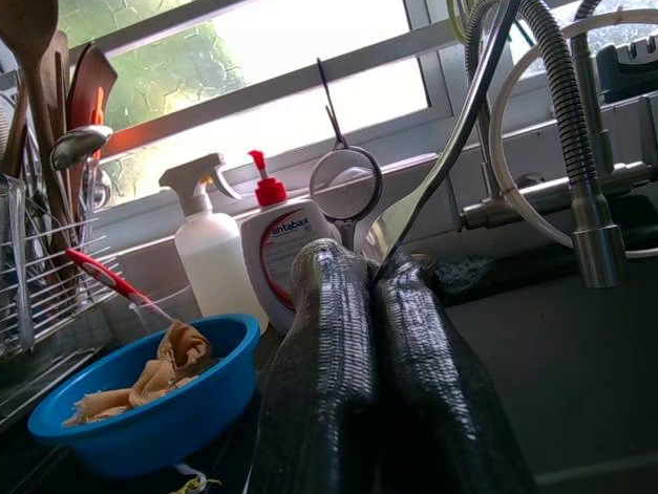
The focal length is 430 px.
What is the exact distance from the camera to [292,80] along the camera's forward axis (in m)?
0.457

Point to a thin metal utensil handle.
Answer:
[465,129]

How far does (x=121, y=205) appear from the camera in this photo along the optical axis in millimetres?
560

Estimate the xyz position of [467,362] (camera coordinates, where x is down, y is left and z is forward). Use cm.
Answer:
(1.7, -2.0, 6.0)

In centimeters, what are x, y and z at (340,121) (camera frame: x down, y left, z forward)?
(-15.9, -1.4, 53.3)

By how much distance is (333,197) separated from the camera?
1.455ft

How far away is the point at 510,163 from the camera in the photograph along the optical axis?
0.440 meters

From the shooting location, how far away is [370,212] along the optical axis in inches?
17.39

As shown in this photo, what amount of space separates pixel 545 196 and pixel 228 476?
0.344 metres

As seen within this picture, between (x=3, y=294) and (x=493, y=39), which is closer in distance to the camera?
(x=493, y=39)

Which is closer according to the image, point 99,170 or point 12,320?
point 12,320

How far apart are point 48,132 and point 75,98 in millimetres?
58

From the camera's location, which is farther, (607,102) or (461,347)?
(607,102)

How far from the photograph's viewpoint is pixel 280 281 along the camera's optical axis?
0.405 meters

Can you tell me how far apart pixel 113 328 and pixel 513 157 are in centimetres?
49.0

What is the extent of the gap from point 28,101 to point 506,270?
0.457 metres

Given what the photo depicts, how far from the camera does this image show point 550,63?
24.5cm

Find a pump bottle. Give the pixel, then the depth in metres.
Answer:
(281, 257), 0.402 metres

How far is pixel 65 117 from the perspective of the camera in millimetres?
394
